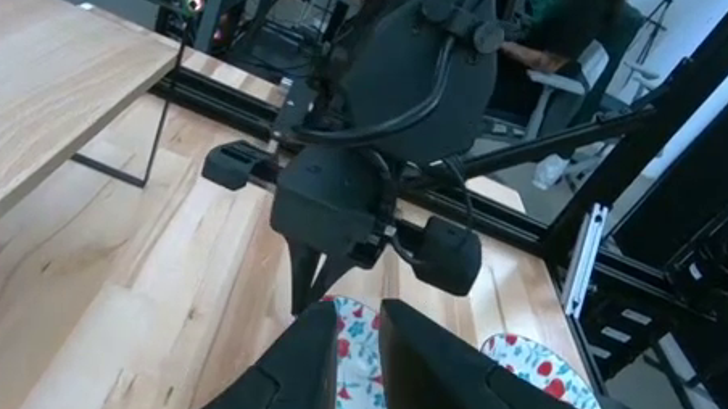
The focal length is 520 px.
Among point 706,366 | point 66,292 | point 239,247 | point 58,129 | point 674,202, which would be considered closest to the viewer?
point 58,129

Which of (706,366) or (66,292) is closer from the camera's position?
(66,292)

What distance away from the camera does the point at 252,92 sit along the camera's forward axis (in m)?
0.78

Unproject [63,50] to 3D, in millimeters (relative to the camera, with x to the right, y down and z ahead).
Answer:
(-213, -109, 355)

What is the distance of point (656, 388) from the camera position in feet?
7.34

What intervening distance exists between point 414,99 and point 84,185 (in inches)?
14.62

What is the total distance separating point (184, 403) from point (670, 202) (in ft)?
10.07

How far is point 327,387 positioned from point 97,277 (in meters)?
0.38

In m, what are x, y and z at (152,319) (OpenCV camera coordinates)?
(-0.165, 0.090, 0.389)

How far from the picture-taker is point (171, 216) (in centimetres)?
49.2

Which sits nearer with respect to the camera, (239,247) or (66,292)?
(66,292)

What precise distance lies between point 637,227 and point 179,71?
2.93 m

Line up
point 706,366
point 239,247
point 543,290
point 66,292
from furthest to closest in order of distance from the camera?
point 706,366 → point 543,290 → point 239,247 → point 66,292

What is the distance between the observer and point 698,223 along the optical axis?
2.68 metres

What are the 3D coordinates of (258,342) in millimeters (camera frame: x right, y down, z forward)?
(-87, 114, 419)

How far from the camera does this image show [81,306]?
0.37 metres

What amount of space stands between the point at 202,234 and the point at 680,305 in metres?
0.70

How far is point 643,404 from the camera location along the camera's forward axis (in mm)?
2102

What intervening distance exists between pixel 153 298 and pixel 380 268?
25.3cm

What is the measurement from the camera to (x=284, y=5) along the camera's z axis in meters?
3.25

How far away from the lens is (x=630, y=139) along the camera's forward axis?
2.180ft

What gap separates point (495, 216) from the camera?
2.533 ft
